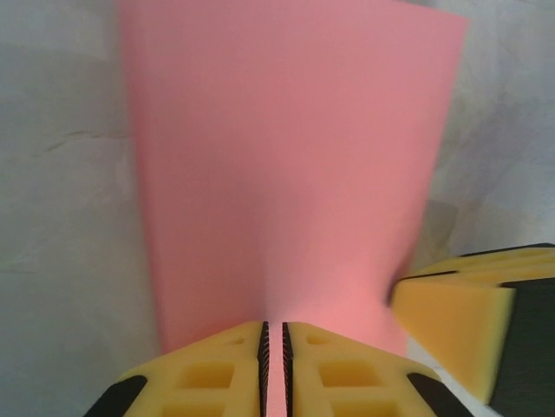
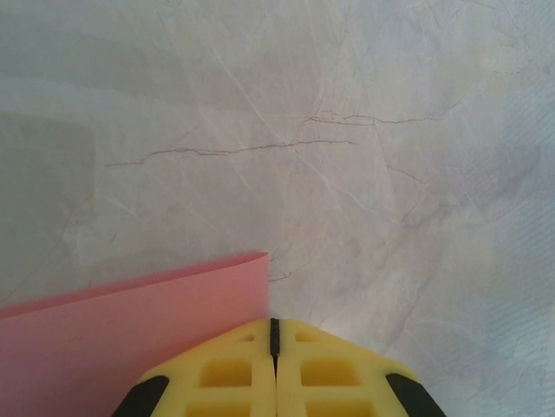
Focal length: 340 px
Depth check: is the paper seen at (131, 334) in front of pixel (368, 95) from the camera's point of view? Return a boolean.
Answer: True
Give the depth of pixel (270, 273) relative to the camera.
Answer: Approx. 9.5 centimetres.
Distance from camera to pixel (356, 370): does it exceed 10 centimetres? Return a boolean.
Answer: False
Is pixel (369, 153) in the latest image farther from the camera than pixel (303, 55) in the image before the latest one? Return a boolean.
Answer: True
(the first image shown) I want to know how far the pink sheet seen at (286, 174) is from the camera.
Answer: Approx. 9.3 centimetres.
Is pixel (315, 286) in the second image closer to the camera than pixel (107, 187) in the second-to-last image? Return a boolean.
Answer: False
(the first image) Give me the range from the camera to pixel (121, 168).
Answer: Approx. 7.1 centimetres.
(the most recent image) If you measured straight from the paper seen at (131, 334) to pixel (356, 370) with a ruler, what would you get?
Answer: Approx. 4.7 centimetres.
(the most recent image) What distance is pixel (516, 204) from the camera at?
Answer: Approx. 20.0 centimetres.
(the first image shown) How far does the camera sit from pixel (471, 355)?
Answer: Approx. 9.8 centimetres.
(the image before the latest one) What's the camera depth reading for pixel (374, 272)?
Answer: Approx. 12.3 centimetres.
